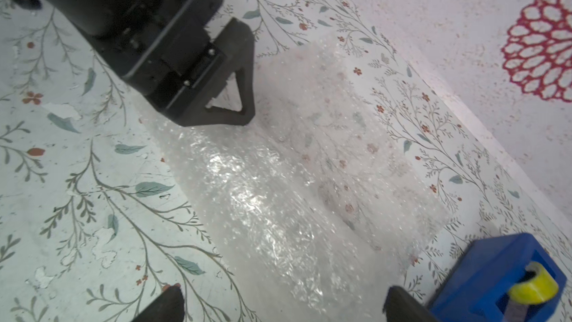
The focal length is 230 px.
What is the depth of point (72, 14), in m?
0.103
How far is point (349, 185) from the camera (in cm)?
29.2
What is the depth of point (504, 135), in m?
0.433
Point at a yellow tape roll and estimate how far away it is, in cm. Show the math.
Location: (535, 291)
Edge pixels: (524, 304), (547, 271)
Size in pixels = √((547 - 524)² + (304 - 271)²) = 40 px
Real size ≈ 3.8 cm
Depth = focal length × real size / size in pixels = 230 × 3.8 / 40 = 21.9 cm
